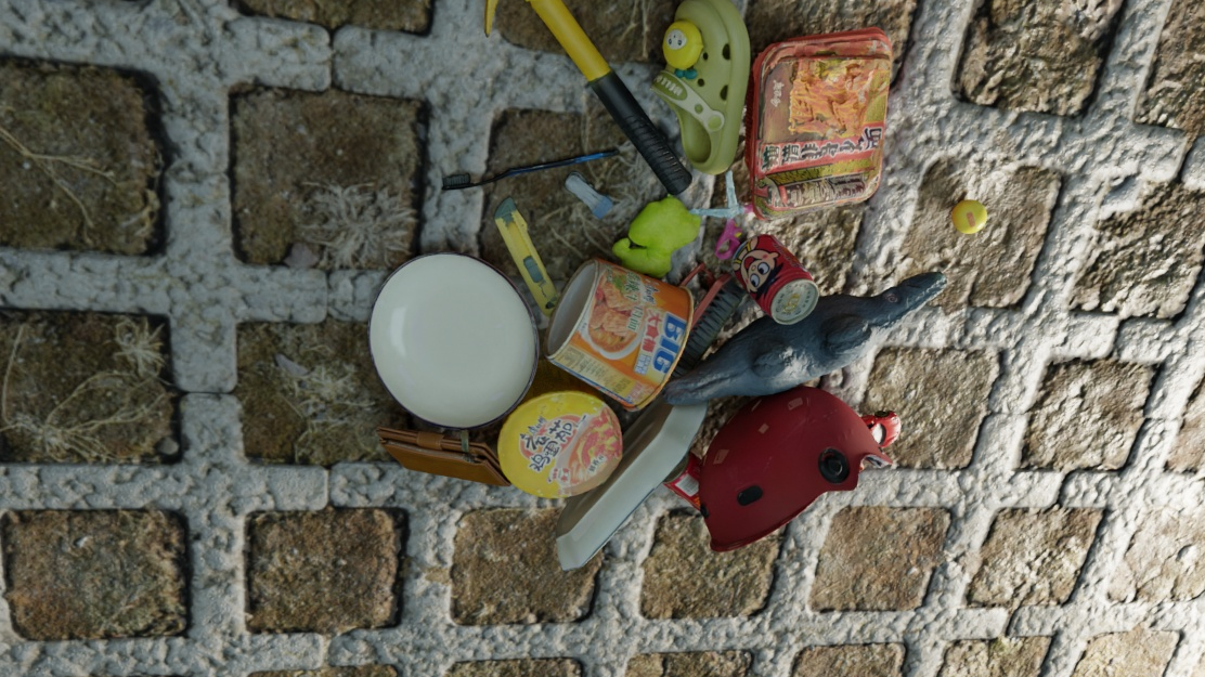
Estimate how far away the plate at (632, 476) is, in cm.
115.3
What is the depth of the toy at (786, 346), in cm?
113.9
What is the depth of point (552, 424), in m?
1.071
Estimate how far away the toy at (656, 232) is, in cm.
109.6
